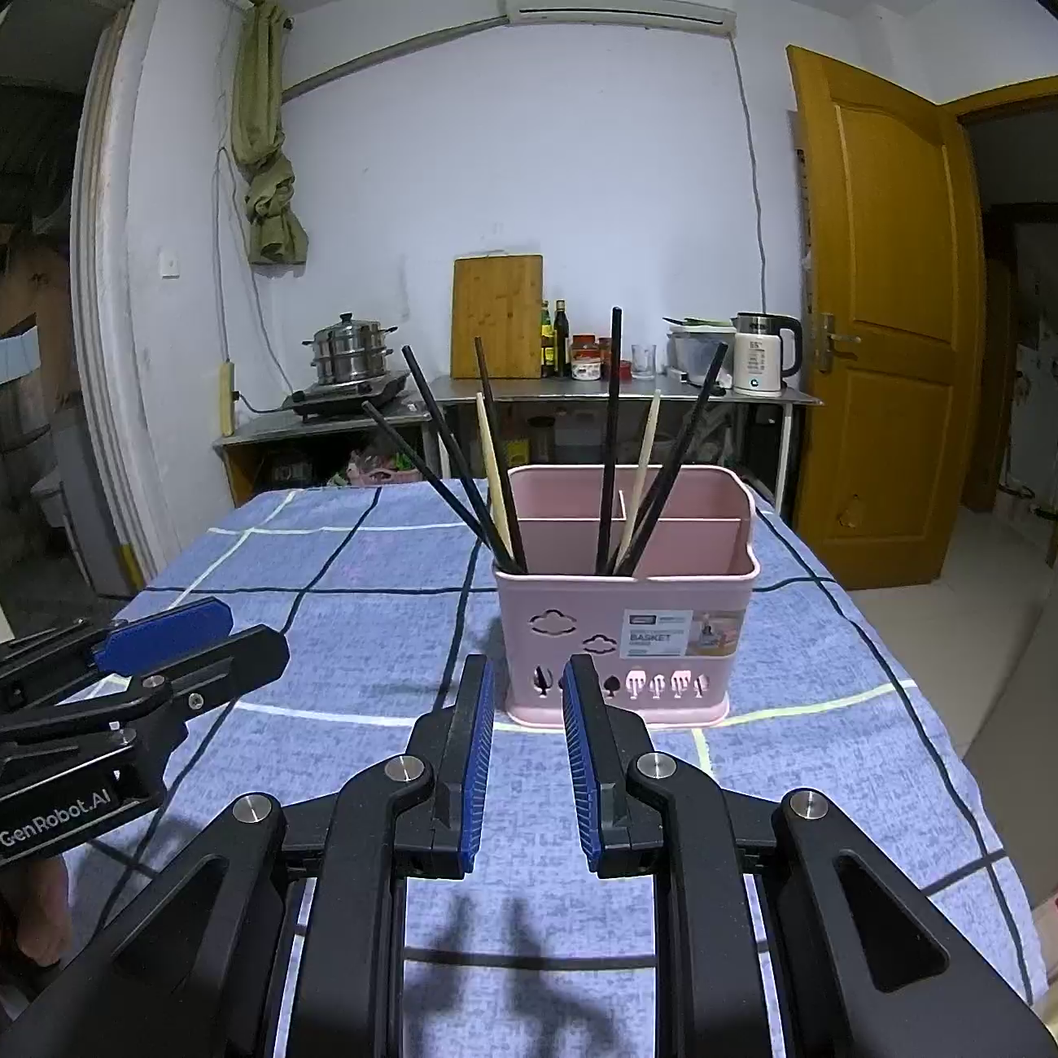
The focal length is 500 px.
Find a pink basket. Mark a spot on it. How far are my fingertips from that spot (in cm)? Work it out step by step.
Where the fingertips would meet: at (527, 686), depth ≈ 12.9 cm
Pink basket: at (660, 633), depth ≈ 26.7 cm
Ahead = object depth - fingertip depth = 26.7 - 12.9 = 13.8 cm
Right of the fingertips ≈ 7.4 cm
Down from the fingertips ≈ 1.0 cm
Distance = √(ahead² + right² + down²) = √(13.8² + 7.4² + 1.0²) = 15.7 cm
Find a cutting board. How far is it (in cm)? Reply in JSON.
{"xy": [497, 291], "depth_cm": 152.9}
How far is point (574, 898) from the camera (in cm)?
19.5
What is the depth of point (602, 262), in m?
1.501
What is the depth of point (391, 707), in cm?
32.2
